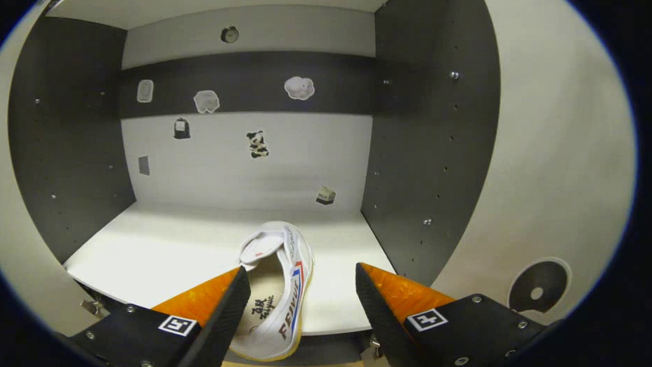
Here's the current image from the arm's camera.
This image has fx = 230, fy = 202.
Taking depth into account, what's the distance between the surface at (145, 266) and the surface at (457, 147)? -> 41.0 centimeters.
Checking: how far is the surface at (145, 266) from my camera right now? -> 22.5 centimeters.
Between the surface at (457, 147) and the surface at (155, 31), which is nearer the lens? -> The surface at (457, 147).
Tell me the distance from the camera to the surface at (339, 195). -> 45.6 centimeters.
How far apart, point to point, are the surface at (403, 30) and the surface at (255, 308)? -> 42.5 centimeters.
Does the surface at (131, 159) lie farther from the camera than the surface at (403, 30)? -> Yes.
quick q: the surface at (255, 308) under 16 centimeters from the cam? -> No.
